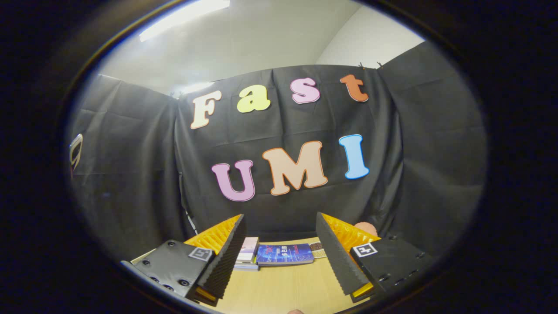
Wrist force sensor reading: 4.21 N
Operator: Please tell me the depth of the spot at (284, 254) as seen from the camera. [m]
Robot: 0.545
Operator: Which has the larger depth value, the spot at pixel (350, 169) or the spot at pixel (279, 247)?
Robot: spot at pixel (350, 169)
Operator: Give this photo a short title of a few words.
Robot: Open gripper facing colourful letters
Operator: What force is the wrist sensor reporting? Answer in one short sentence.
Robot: The wrist force sensor reads 4.21 N.
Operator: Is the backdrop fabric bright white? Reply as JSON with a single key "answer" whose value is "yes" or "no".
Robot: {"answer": "no"}
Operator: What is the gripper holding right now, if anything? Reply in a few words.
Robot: Nothing; the gripper is open
